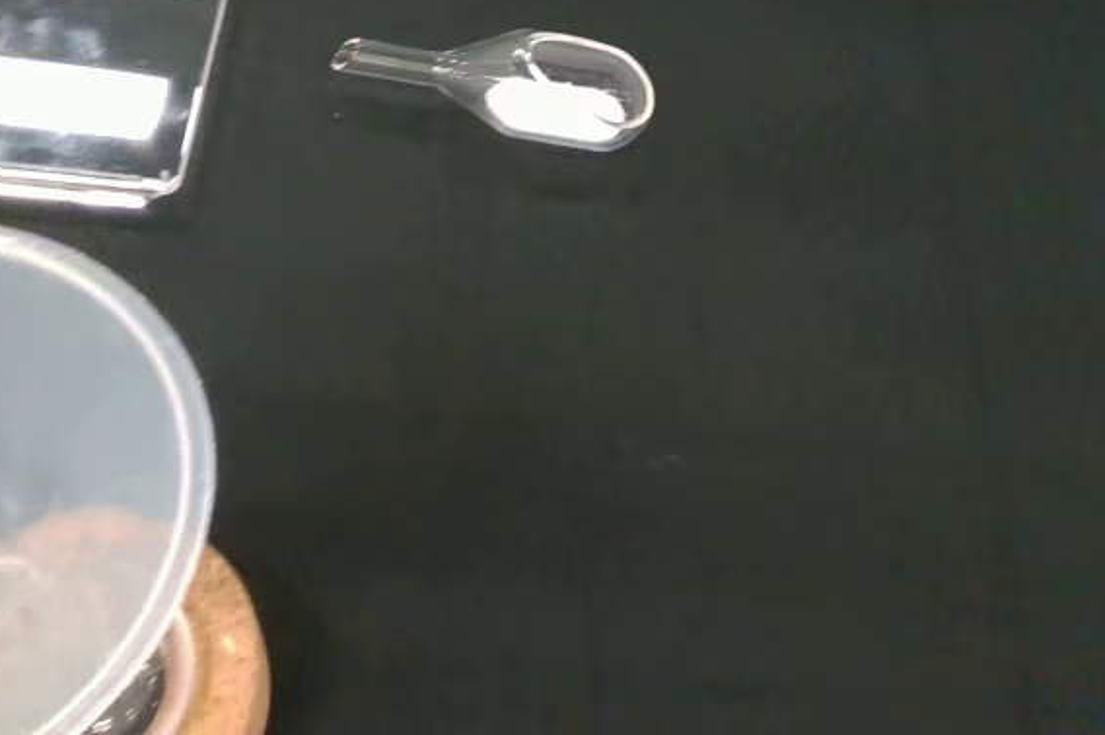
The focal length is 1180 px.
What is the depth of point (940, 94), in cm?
42.5
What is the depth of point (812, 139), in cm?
40.9
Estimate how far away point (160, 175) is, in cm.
37.6
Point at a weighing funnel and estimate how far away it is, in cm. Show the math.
Location: (545, 94)
Edge pixels: (339, 50), (653, 107)
Size in pixels = sqrt((653 - 339)^2 + (107 - 50)^2) = 319 px
Physical size ≈ 10.9 cm
Distance = focal length * physical size / size in pixels = 1180 * 10.9 / 319 = 40.3 cm
